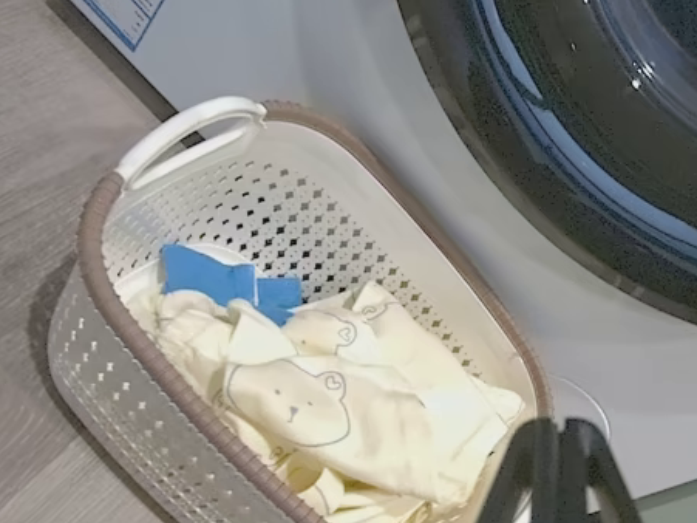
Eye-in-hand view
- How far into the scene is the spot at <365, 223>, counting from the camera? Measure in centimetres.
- Maybe 57.3 cm.
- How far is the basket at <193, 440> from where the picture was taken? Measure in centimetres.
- Estimated at 41.4 cm.
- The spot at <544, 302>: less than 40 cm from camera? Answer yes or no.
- No
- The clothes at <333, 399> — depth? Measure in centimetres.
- 44.7 cm or so.
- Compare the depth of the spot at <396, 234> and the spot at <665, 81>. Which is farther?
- Farther: the spot at <396, 234>
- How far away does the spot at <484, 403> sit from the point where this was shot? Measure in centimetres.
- Around 49.4 cm.
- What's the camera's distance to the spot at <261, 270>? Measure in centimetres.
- The depth is 62.7 cm.
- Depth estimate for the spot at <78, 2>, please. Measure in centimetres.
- That's 63.7 cm.
